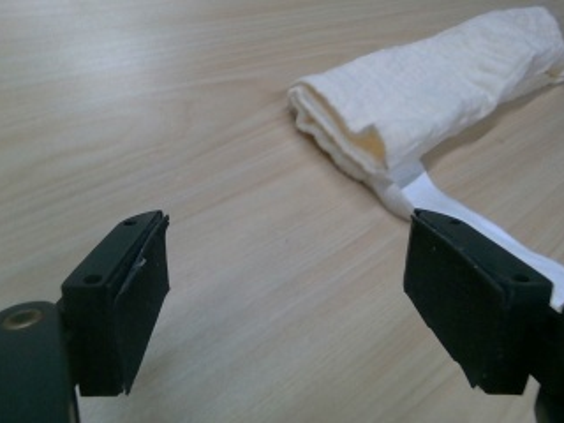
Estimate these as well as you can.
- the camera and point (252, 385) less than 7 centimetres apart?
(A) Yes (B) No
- (B)
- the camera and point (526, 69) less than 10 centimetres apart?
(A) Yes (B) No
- (B)
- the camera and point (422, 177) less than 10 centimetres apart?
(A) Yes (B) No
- (B)
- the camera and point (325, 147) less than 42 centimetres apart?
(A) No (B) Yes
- (B)
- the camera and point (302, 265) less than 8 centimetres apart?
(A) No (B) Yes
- (A)
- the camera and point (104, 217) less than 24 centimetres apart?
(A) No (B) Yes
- (B)
